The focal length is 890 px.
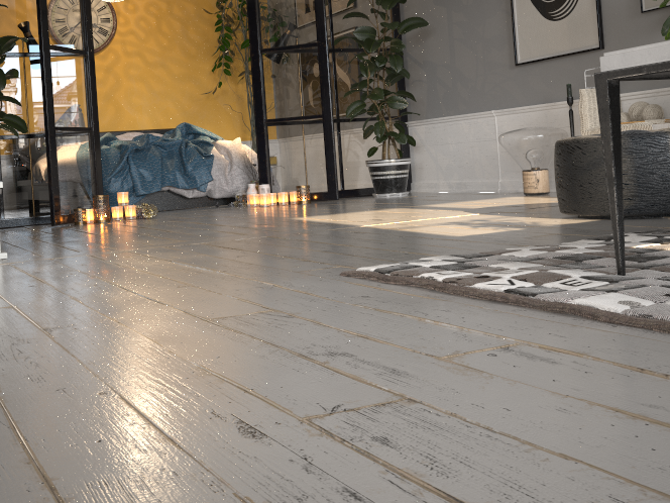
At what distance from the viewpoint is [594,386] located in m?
1.21

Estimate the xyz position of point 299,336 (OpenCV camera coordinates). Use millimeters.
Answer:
(-66, 154, 1650)

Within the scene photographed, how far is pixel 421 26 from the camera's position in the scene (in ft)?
22.2

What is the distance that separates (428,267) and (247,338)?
2.61ft

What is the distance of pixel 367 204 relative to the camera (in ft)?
20.1

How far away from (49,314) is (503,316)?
105 cm

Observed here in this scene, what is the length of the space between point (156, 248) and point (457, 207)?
205 centimetres

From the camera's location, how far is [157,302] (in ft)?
7.24

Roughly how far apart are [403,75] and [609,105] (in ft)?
16.5

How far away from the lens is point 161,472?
0.97m

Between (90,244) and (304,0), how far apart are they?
3.36 metres

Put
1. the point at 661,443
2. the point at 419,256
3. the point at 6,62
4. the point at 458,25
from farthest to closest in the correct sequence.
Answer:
1. the point at 458,25
2. the point at 6,62
3. the point at 419,256
4. the point at 661,443

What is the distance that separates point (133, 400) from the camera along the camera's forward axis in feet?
4.15

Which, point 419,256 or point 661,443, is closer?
point 661,443

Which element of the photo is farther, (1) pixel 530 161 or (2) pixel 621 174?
(1) pixel 530 161

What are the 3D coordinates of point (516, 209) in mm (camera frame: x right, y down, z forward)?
(916, -217, 4616)

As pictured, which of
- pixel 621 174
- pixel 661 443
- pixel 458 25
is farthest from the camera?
pixel 458 25

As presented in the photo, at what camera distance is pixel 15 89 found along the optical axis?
6.07 meters

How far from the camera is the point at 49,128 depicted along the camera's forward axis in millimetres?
5769

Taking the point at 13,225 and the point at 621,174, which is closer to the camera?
the point at 621,174

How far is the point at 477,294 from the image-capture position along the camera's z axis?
193cm

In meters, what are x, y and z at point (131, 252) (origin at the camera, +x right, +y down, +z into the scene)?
(-0.83, 0.00, 3.61)

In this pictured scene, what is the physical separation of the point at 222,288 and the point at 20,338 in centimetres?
67
